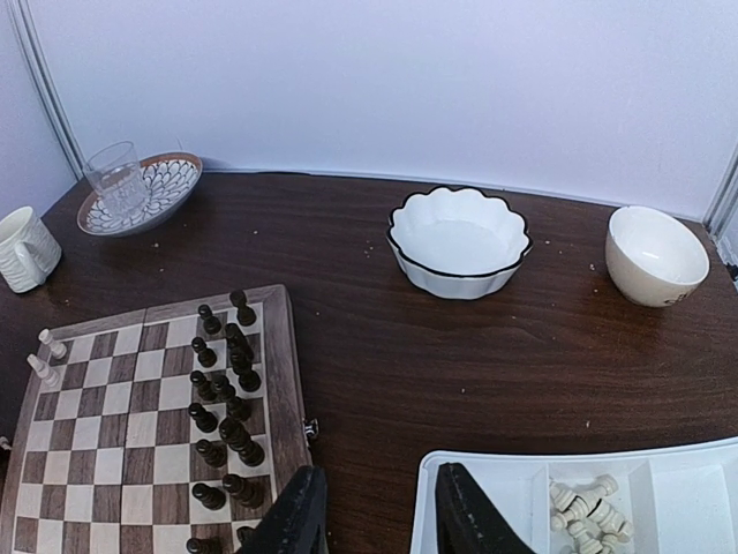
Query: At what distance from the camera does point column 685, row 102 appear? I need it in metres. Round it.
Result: ~0.36 metres
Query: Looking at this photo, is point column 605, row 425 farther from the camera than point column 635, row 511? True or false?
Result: true
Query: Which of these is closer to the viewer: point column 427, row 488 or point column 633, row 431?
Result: point column 427, row 488
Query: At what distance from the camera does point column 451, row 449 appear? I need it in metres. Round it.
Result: ~0.26 metres
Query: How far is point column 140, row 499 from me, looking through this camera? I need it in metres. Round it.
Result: ~0.21 metres
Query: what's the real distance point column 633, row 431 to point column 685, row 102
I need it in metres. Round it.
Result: ~0.42 metres
